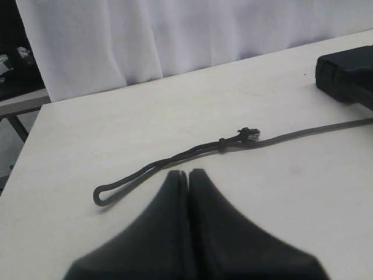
Distance from the claw tips to the case near (347, 76) is estimated at 16.6 in.
